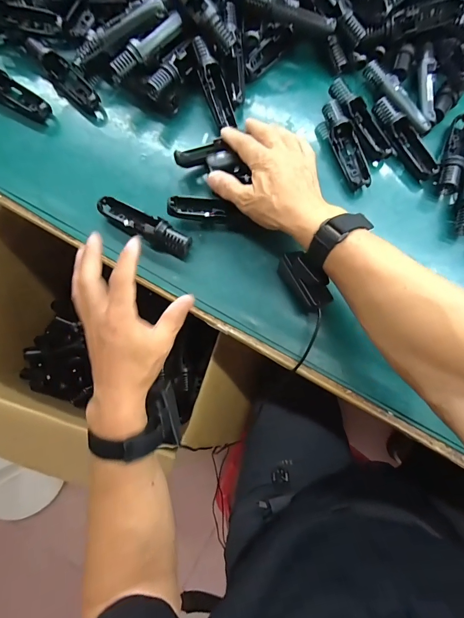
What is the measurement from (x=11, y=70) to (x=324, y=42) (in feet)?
1.428

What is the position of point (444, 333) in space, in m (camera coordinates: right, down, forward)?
(0.169, 0.019, 0.255)

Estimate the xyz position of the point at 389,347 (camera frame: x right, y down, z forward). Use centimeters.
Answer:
(14.5, 3.6, 29.7)

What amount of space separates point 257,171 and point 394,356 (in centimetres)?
23.2

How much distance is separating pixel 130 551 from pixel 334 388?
10.55 inches

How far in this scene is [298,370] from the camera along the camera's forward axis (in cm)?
37.2

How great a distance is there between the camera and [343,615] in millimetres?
234

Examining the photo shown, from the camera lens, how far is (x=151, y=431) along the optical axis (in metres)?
0.333

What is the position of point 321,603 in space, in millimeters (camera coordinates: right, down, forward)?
(70, 231, 253)

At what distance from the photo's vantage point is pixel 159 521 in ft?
1.095

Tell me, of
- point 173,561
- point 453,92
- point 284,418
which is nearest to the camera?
point 173,561

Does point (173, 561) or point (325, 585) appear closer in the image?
point (325, 585)

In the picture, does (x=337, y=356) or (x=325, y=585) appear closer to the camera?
(x=325, y=585)

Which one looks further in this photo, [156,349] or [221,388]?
[221,388]

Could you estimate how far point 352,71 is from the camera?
461 mm

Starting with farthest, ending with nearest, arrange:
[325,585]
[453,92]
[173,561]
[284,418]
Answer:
1. [284,418]
2. [453,92]
3. [173,561]
4. [325,585]

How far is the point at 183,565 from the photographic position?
0.988m

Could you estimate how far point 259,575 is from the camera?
314 mm

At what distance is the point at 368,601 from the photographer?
0.785 ft

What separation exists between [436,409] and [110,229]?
39.8 centimetres

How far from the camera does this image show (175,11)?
1.310 ft

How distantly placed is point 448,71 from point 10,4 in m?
0.576

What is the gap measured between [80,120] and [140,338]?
331mm
